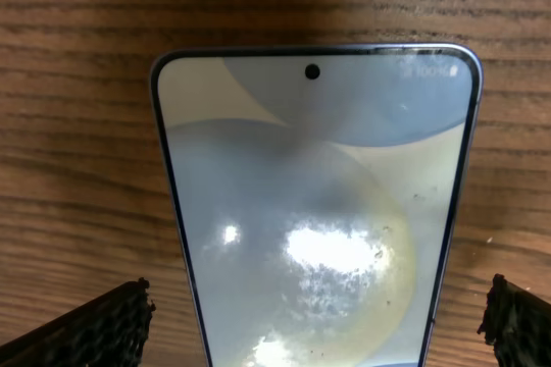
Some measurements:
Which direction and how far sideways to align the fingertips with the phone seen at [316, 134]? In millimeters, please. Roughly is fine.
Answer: right: 3 millimetres
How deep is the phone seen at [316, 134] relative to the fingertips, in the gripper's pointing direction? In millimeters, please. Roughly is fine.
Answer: 8 millimetres
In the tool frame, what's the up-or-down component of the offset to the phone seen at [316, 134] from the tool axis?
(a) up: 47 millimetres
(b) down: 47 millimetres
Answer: (a)
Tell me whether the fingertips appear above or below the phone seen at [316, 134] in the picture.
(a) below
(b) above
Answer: (a)
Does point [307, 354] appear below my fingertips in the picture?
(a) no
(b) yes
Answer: (b)
